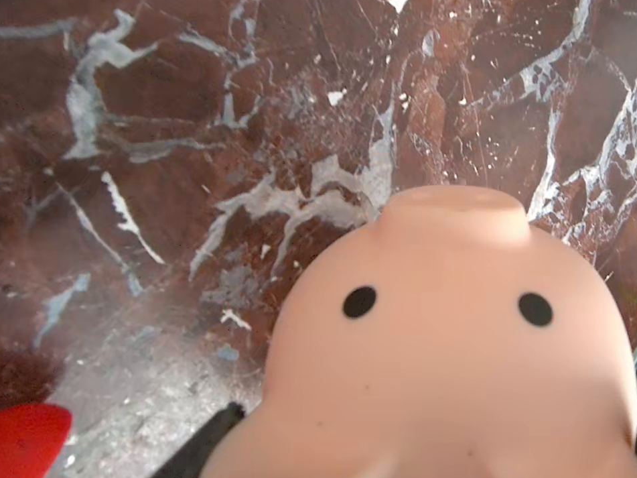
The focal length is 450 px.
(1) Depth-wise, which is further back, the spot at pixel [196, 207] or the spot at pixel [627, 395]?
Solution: The spot at pixel [196, 207].
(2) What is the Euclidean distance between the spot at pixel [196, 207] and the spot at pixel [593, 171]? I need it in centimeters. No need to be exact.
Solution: Around 24 centimetres.
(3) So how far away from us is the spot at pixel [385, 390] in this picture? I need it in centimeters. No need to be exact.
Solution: Around 9 centimetres.
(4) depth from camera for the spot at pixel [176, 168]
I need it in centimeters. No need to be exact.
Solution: Around 16 centimetres.
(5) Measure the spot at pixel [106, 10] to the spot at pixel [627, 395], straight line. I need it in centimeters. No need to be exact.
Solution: Around 17 centimetres.
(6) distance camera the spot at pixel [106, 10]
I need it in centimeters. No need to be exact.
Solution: Around 15 centimetres.
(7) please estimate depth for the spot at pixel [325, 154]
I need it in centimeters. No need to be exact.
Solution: Around 18 centimetres.
